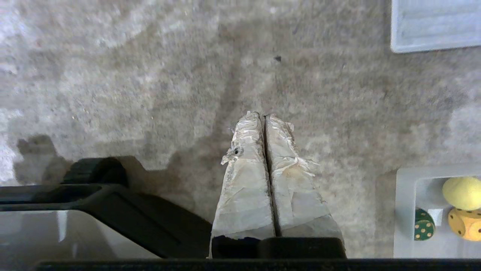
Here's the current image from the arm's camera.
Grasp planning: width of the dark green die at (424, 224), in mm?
About 38 millimeters.

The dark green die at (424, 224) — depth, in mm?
About 467 millimeters.

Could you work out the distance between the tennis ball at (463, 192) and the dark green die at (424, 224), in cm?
About 9.1 centimeters.

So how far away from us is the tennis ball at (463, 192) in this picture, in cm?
About 45.0 centimeters.

